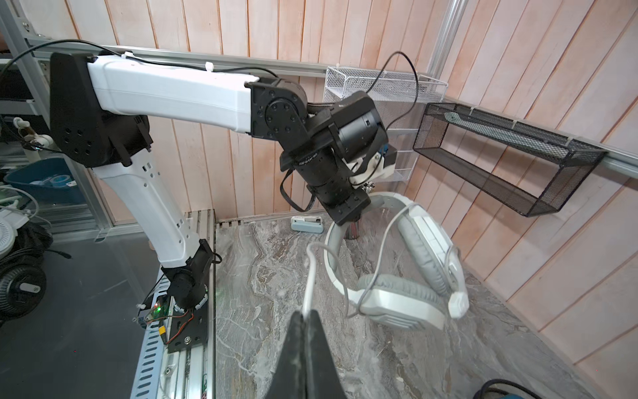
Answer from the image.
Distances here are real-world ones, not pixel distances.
Report the point-to-point distance between the point at 511,61 and the point at 160,249. Answer: 88.9 centimetres
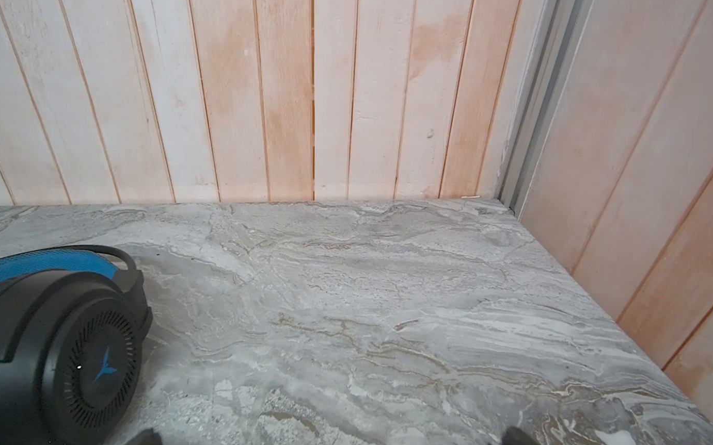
Report the point-to-point distance between the point at 268,333 and the point at 157,141. Answer: 32.3 centimetres
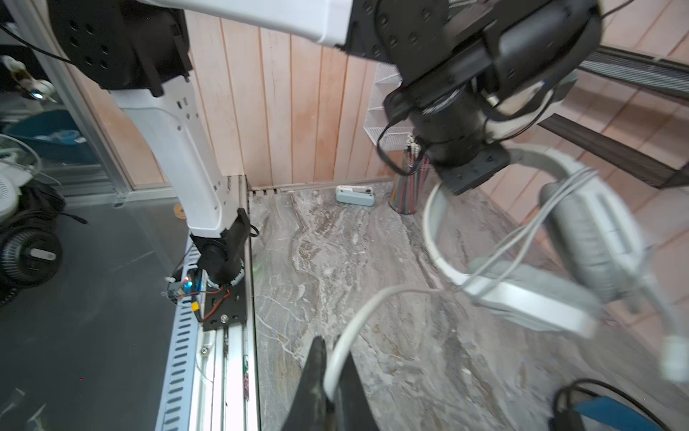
Report the point-to-point distance between the point at 258,183 and the point at 524,202. Answer: 77.4 centimetres
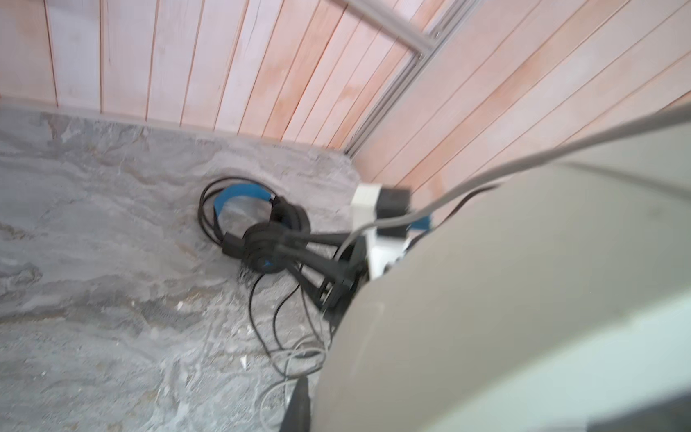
Report the point-to-point distance between the point at 42,264 and the point at 228,10. Answer: 49.4 centimetres
